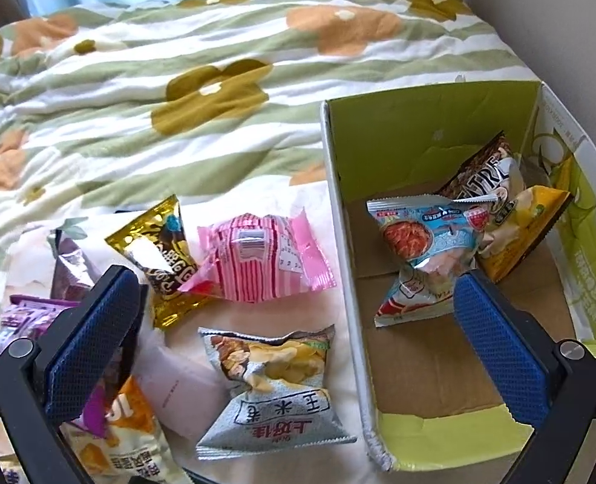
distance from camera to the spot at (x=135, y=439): 9.3 in.
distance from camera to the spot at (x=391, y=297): 13.2 in.
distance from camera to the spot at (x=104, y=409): 9.2 in.
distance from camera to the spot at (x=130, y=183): 25.7 in.
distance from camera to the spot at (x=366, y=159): 14.5 in.
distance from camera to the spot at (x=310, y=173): 25.6 in.
